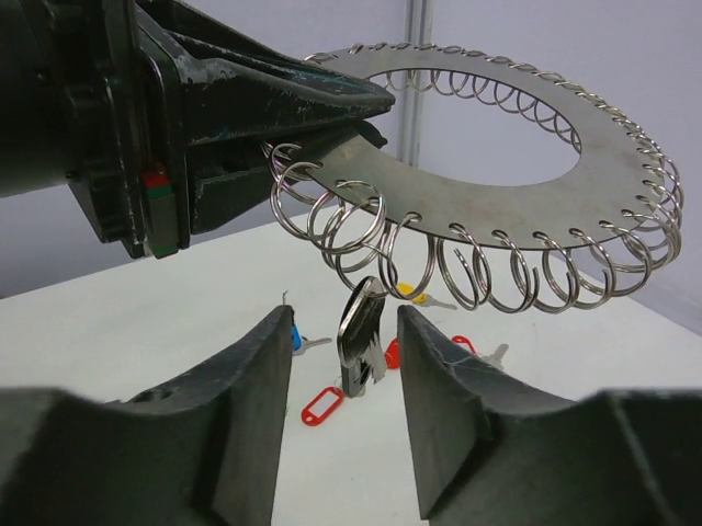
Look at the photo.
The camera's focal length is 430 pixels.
Input: Find the real distance, not the image one, between the point at <384, 409> and the point at <686, 144>. Give it in centimetres.
Output: 43.7
Input: Is the point at <686, 144> more than 100 cm from where the picture was taken? (Y/N)
Output: N
Input: please estimate depth for the point at <325, 34>
Give it in centimetres.
Output: 66.3
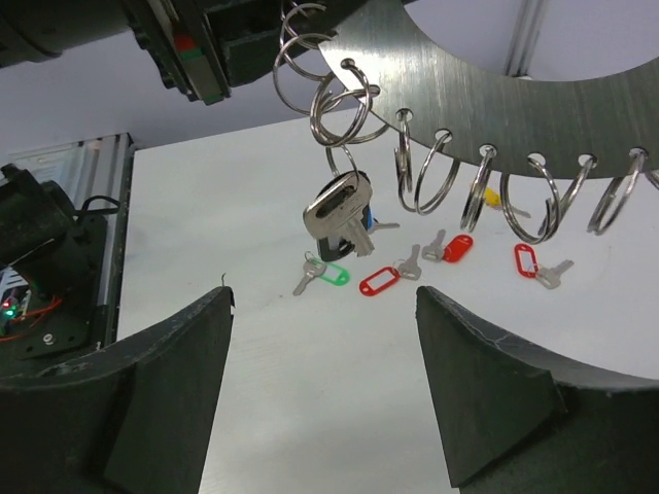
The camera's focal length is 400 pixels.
Input: Find the real distance, not the image one, between the point at <465, 389> and the point at <51, 191>. Give it in centimetres.
Output: 41.1
Input: Is the point at <205, 82> more than 9 cm from where the picture was taken? (Y/N)
Output: Y
Input: please estimate depth for the point at <465, 295>
Give it in centimetres.
Output: 42.3
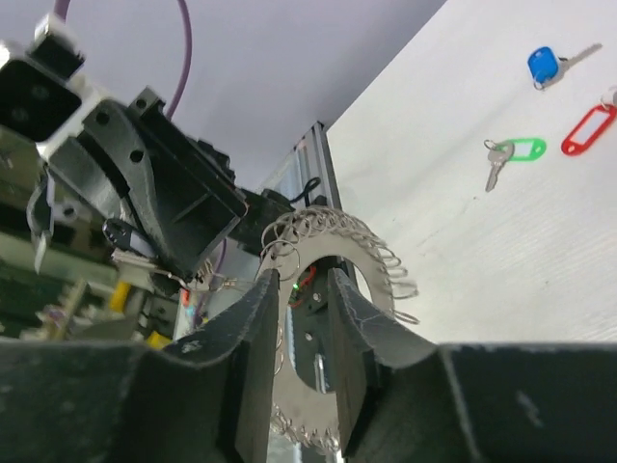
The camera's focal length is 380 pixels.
Input: Find the real distance, not the image one, between the point at <314, 162> and the point at <509, 95>. Give it in centimetres.
Output: 35.9
Input: Is the point at <167, 96> more than 100 cm from where the picture was taken? (Y/N)
Output: N
Input: please estimate depth for the point at <248, 376>
Give it in centimetres.
Output: 7.1
